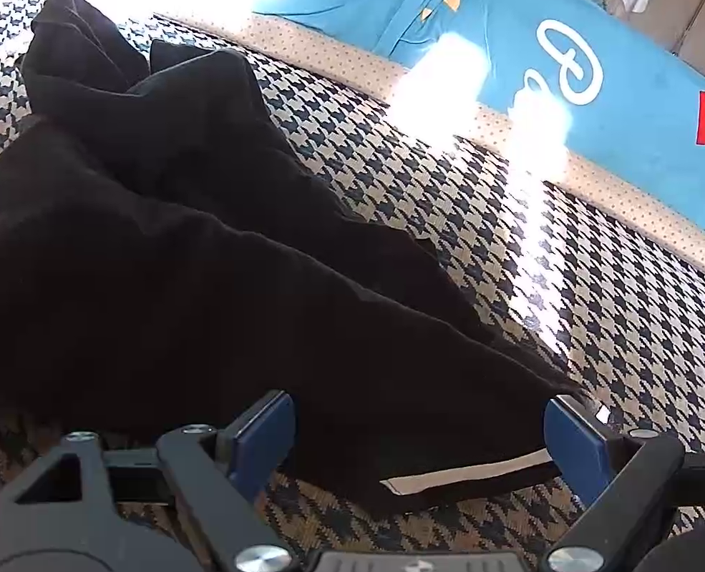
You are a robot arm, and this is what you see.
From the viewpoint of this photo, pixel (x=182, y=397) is 7.8 inches away.
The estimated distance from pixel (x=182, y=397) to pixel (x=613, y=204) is 16.9 inches.
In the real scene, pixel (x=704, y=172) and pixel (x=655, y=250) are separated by 3.9 inches, point to point.
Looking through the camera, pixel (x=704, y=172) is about 17.7 inches away.
